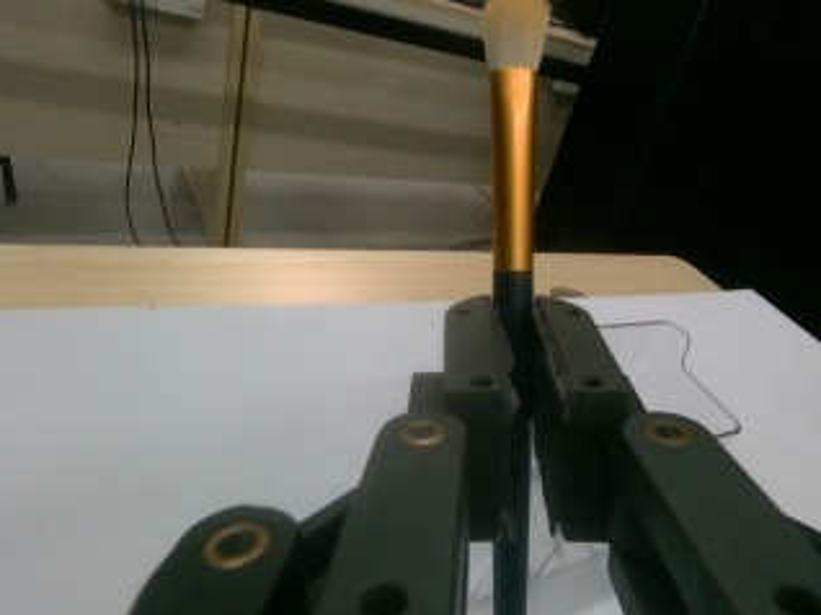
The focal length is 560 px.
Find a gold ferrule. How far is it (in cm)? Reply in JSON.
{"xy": [509, 81], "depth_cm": 8.8}
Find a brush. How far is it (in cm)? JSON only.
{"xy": [507, 29], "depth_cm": 8.7}
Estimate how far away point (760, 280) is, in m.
1.249
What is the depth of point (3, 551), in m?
0.198
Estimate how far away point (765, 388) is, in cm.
46.4
